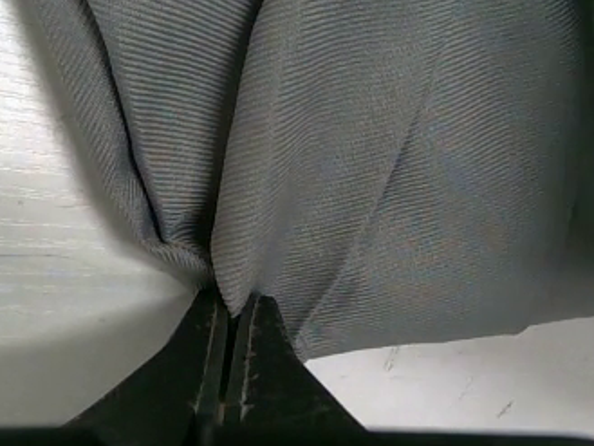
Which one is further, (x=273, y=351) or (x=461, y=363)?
(x=461, y=363)

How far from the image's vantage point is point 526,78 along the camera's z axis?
0.575ft

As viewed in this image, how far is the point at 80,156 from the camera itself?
0.420 feet

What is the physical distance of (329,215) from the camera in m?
0.152

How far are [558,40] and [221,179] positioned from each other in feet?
0.317

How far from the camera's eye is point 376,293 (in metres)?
0.163

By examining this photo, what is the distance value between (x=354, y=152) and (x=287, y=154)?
0.062 ft

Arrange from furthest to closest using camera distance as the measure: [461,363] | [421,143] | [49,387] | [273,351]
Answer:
[461,363] > [421,143] > [49,387] > [273,351]

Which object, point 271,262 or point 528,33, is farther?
point 528,33

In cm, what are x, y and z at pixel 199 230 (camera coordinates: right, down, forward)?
(-1.9, 0.1, 13.9)

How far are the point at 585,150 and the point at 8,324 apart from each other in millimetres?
150

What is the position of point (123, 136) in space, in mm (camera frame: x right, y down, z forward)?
(-31, -16, 127)

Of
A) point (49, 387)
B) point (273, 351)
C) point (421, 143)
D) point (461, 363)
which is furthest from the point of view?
point (461, 363)

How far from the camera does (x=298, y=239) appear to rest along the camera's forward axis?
0.489 ft

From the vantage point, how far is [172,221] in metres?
0.135

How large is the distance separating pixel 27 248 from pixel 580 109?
5.56 inches

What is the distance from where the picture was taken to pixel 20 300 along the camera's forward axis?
128 millimetres

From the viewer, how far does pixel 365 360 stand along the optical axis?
173 millimetres

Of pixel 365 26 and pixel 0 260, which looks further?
pixel 365 26

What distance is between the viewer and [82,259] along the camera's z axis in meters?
0.132

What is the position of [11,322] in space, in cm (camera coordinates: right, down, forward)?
(-5.3, 1.8, 12.8)

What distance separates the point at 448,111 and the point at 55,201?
0.089 m
